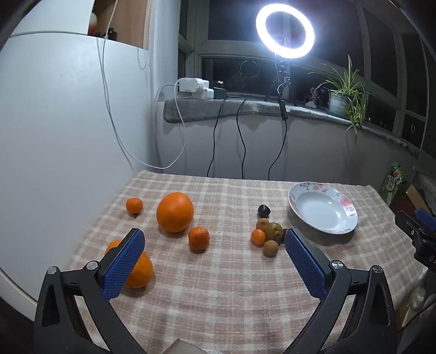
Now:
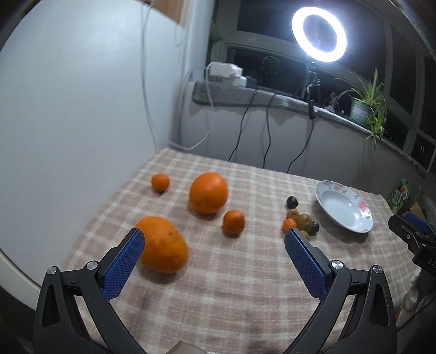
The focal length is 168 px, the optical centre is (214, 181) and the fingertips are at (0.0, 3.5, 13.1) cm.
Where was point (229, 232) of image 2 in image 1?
[193, 248]
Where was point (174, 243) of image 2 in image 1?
[144, 261]
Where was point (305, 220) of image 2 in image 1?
[274, 230]
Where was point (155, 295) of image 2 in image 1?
[128, 308]
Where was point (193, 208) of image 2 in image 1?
[162, 228]
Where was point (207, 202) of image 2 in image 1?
[170, 222]
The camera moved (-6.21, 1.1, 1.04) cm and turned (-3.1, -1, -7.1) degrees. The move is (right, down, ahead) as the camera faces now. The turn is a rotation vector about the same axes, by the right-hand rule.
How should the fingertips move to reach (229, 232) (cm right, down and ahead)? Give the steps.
In image 1: (193, 248)
Lens distortion: small
Corrected for the turn = (193, 248) rotated by (3.1, 1, 7.1) degrees = (189, 235)
Disparity in x = 189 - 229 = -40 px
Pixels from centre = 189 - 214 = -25 px
Depth = (focal length * move right - pixels from centre * move ahead) / disparity = (168 * (-6.21) - (-25) * 1.04) / (-40) = (-1043.28 - (-26)) / (-40) = -1017.28 / (-40) = 25.4 cm
Right of the camera ≈ 2.2 cm
Down from the camera ≈ 8.1 cm
From the fingertips = (right, down, depth) - fingertips = (2.2, 8.1, 25.4) - (0.0, 3.5, 13.1) = (2.2, 4.6, 12.3) cm
Would the fingertips close on that exact spot? no
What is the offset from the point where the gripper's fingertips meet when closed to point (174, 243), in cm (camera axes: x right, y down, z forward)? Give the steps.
In image 1: (144, 261)
Lens distortion: too large to triangulate
Depth ≈ 16.5 cm
Right of the camera ≈ -4.3 cm
Down from the camera ≈ 6.6 cm
From the fingertips = (right, down, depth) - fingertips = (-4.3, 6.6, 16.5) - (0.0, 3.5, 13.1) = (-4.3, 3.1, 3.4) cm
Would the fingertips close on that exact spot? no
